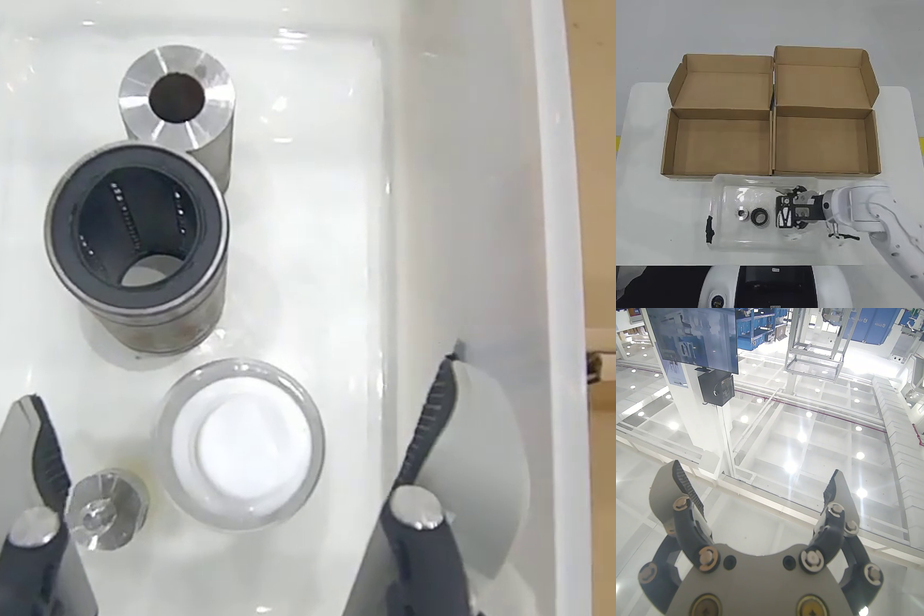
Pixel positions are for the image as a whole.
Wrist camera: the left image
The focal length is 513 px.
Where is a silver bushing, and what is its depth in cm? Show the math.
Pixel: (176, 109)
Edge pixels: (127, 72), (232, 132)
Size in pixels = sqrt((232 - 127)**2 + (132 - 72)**2) = 121 px
Physical size ~ 4.0 cm
Depth = focal length * physical size / size in pixels = 513 * 4.0 / 121 = 17.0 cm
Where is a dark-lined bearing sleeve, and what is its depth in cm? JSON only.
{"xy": [136, 247], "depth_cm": 19.8}
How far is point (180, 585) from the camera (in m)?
0.202
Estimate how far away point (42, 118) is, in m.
0.213
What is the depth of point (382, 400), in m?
0.212
